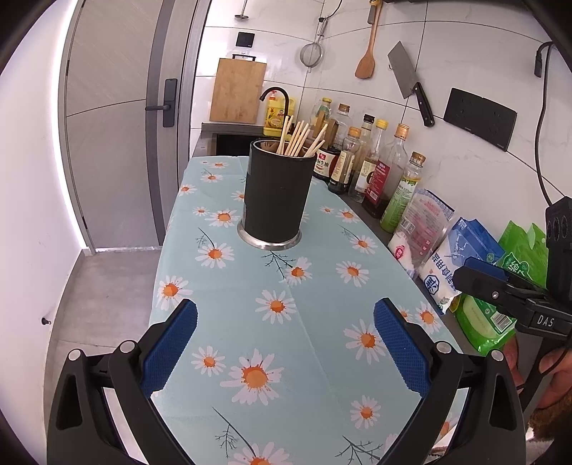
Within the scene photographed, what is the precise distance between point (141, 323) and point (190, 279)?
1.087 m

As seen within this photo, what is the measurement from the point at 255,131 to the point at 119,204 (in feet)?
3.293

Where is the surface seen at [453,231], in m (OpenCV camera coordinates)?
(0.307, -0.015, 0.325)

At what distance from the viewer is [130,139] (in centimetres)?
93.2

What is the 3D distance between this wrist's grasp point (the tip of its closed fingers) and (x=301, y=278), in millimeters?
209

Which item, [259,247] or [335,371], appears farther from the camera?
[259,247]

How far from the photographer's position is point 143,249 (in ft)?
4.668

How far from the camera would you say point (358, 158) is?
56.7 centimetres

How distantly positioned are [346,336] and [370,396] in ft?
0.298

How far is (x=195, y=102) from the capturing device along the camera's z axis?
93.6 centimetres

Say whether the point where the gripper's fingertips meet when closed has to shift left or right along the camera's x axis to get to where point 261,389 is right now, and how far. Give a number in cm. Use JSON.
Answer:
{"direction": "left", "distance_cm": 2.8}

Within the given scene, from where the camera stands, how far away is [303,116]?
1.065m

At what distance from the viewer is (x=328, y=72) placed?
774 millimetres

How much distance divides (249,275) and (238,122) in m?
1.033

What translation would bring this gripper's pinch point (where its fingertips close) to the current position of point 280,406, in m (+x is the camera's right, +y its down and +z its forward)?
(-0.007, 0.137, 0.049)

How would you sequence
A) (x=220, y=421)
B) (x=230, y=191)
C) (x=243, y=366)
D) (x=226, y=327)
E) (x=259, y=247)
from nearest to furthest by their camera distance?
(x=220, y=421), (x=243, y=366), (x=226, y=327), (x=259, y=247), (x=230, y=191)

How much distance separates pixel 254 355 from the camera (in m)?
0.224

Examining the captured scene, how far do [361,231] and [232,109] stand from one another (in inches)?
38.06

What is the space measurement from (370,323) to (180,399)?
0.867 feet

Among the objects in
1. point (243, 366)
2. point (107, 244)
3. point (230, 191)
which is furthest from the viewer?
point (107, 244)

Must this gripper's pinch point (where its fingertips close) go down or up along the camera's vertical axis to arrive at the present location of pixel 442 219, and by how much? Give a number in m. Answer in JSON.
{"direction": "up", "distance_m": 0.070}

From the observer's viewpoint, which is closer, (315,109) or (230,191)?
(230,191)

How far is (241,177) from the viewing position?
1.950ft

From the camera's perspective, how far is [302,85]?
102.3 cm

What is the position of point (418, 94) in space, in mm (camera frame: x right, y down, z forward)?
(319, -352, 380)

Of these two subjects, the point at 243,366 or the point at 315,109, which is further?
the point at 315,109

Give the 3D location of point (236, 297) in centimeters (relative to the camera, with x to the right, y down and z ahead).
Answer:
(-6.9, 7.8, 28.5)
